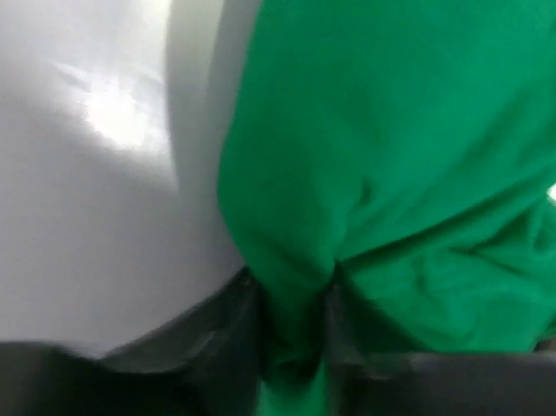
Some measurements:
Is it the case that the surface at (x=505, y=117) lies farther from the camera than the surface at (x=273, y=92)? (Y/N)
Y.
What's the range from the camera to the surface at (x=280, y=107)?
0.117 m.
I want to know how far the surface at (x=232, y=81) is from the camera.
0.122 m.
Find the distance between the surface at (x=120, y=43) and the camera.
0.103 m.
